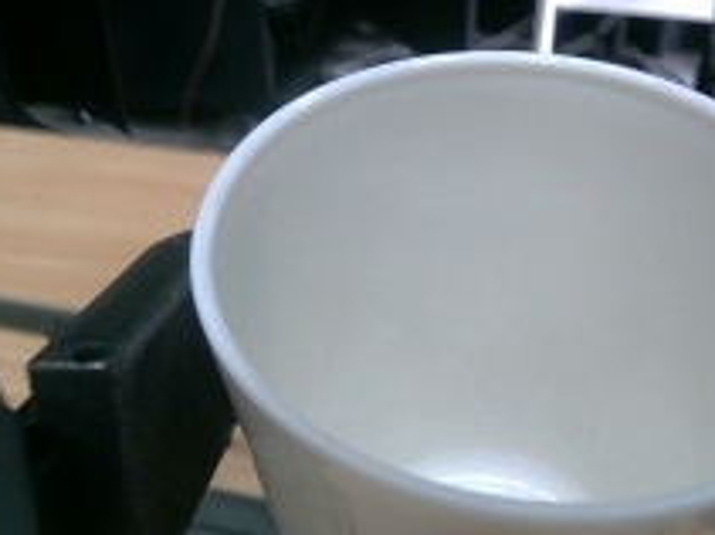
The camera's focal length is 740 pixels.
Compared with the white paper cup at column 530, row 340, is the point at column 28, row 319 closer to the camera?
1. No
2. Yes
1

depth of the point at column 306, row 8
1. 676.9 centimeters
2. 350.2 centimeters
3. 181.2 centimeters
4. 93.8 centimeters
3

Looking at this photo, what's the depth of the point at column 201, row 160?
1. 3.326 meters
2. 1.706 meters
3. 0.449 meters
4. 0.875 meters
3

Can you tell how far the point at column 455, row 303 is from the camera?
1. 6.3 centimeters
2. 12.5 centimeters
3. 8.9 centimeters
2

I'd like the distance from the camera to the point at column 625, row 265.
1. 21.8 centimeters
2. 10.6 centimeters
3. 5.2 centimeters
2

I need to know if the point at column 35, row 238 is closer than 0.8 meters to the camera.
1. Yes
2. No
1

